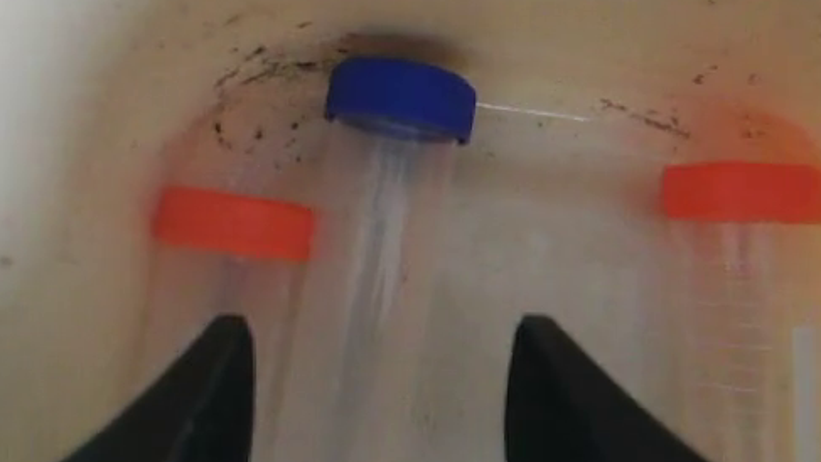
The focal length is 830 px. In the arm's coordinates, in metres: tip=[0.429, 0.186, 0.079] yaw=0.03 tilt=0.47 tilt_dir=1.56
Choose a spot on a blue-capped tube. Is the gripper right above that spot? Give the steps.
Blue-capped tube: at (380, 209)
Where the gripper would land: (376, 327)
Gap right in the picture ≈ 0.000 m
Gap up in the picture ≈ 0.028 m
Picture right, in the arm's axes = (cos(yaw), sin(yaw)) = (cos(0.03), sin(0.03)) = (1.000, 0.030)
Picture up, in the arm's axes = (-sin(yaw), cos(yaw)) = (-0.030, 1.000)
Move = gap right × picture right + gap up × picture up = 0.000 × (1.000, 0.030) + 0.028 × (-0.030, 1.000) = (-0.001, 0.028) m
New position = tip + move = (0.429, 0.186) + (-0.001, 0.028) = (0.428, 0.214) m
Distance to move = √((-0.001)² + 0.028²) = 0.028 m
Lined up (within 0.02 m)? 0.028 ≥ 0.02, so no
